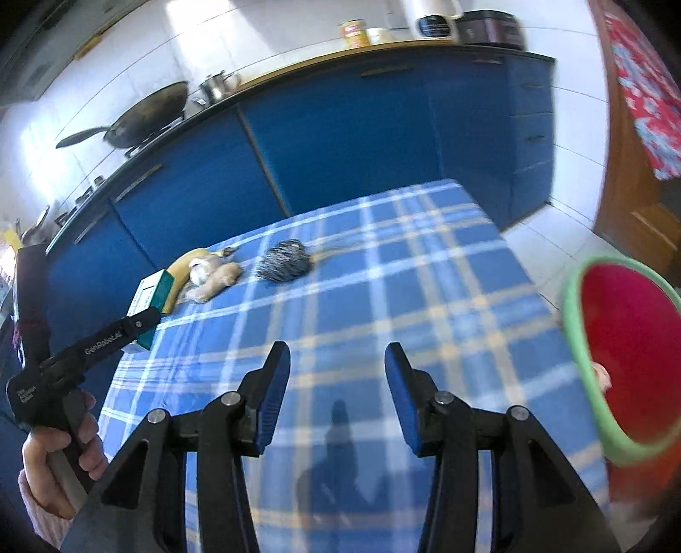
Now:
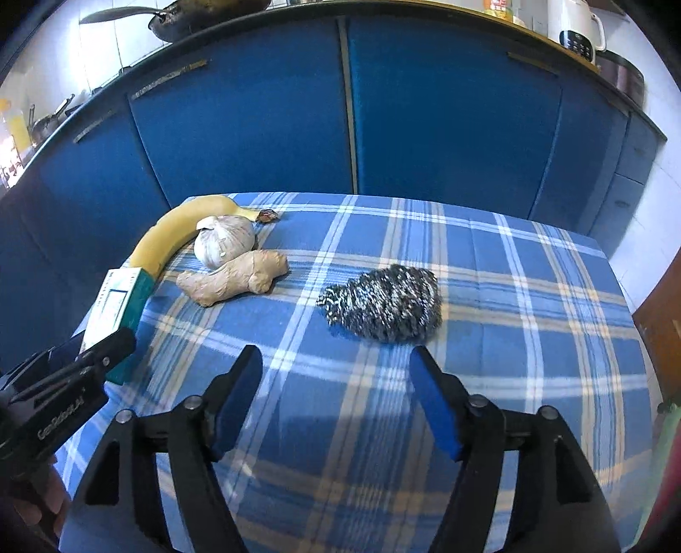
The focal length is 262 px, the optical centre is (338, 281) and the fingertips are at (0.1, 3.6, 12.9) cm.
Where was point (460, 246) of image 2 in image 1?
[332, 225]
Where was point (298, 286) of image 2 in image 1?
[248, 275]
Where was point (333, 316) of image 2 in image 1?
[261, 276]
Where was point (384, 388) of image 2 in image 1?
[291, 298]
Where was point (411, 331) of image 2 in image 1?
[297, 271]
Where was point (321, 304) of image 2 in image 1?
[258, 277]
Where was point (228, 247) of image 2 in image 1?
[209, 269]
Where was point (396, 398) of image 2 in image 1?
[297, 301]
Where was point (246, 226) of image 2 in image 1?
[217, 258]
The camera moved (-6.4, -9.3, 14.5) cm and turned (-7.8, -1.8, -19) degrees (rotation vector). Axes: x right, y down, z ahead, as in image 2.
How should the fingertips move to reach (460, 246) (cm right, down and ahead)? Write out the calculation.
Same point in image 1: (332, 225)
Lens distortion: too large to triangulate
Depth by eye ≈ 19.5 cm
Right of the camera ≈ 9.9 cm
Down from the camera ≈ -2.9 cm
Offset = (right, down, depth) - fingertips = (9.9, -2.9, 19.5) - (0.1, 3.6, 12.9) = (9.8, -6.5, 6.6) cm
Between the fingers? no
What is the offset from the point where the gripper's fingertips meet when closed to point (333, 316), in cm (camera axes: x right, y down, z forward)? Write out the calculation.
Same point in image 1: (261, 276)
Lens distortion: small
With the camera's turn undone = (261, 276) rotated by (7.8, 1.8, 19) degrees = (280, 217)
Disparity in y = 217 - 316 = -99 px
Pixels from centre = 217 - 281 = -64 px
Depth = (focal length * move down - pixels from centre * move ahead) / disparity = (262 * (-9.3) - (-64) * 14.5) / (-99) = (-2436.6 - (-928)) / (-99) = -1508.6 / (-99) = 15.2 cm
Right of the camera = (x - centre x) * depth / focal length = (333 - 338) * 15.2 / 262 = -0.3 cm
Down from the camera = (y - centre y) * depth / focal length = (316 - 281) * 15.2 / 262 = 2.0 cm
Offset = (right, down, depth) - fingertips = (-0.3, 2.0, 15.2) - (0.1, 3.6, 12.9) = (-0.4, -1.6, 2.3) cm
Between the fingers? no
